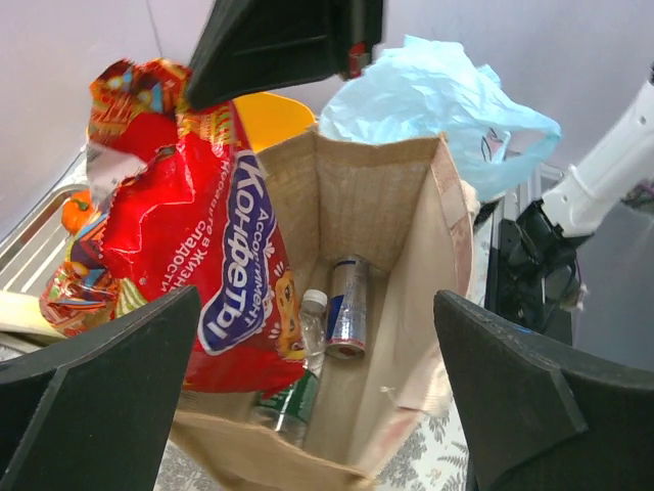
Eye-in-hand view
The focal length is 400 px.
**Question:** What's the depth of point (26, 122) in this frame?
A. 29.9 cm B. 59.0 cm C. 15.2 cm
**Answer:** B

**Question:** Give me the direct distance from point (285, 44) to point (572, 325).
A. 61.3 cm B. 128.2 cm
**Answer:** A

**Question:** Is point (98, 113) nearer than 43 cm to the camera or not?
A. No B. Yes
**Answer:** B

